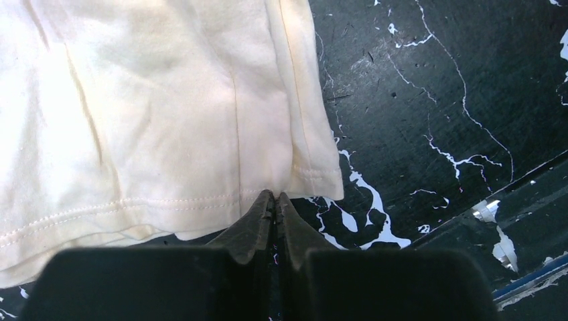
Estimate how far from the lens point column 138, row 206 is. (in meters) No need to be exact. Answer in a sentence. Point column 138, row 206 has a depth from the camera of 0.14 m.
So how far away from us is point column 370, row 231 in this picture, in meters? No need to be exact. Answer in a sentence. The depth at point column 370, row 231 is 0.16 m.
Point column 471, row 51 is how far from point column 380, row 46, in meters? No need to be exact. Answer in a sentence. Point column 471, row 51 lies at a distance from point column 380, row 46 of about 0.04 m.
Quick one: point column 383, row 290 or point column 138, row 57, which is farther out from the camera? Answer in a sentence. Between point column 383, row 290 and point column 138, row 57, the one that lies farther from the camera is point column 138, row 57.
